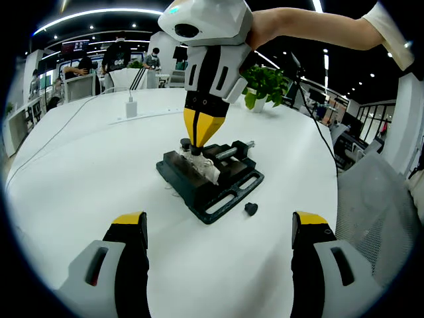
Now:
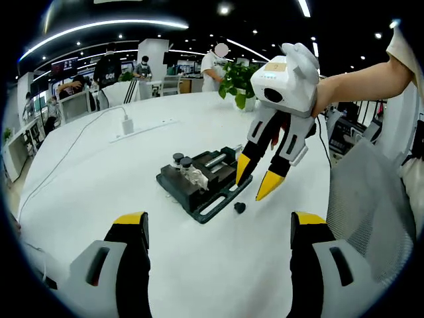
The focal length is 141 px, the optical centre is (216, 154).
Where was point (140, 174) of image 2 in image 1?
[138, 160]
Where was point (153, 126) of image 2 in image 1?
[158, 113]
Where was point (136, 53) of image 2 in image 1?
[147, 44]
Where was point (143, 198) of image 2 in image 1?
[138, 186]
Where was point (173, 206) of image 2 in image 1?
[174, 200]
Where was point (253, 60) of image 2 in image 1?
[262, 65]
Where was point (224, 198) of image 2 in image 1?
[234, 197]
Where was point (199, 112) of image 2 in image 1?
hidden
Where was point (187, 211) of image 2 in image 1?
[190, 208]
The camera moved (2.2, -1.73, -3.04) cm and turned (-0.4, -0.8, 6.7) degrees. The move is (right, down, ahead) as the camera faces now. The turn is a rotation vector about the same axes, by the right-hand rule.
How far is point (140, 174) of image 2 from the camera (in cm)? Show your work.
In image 1: (138, 160)
Lens distortion: too large to triangulate
Depth by eye ≈ 26.5 cm
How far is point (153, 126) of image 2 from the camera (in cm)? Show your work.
In image 1: (158, 113)
Lens distortion: too large to triangulate
Depth by eye ≈ 48.3 cm
